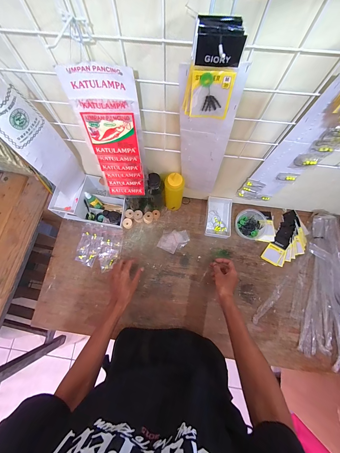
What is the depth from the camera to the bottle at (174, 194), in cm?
65.8
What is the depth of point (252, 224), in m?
0.672
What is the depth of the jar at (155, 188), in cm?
66.0
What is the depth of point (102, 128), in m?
0.442
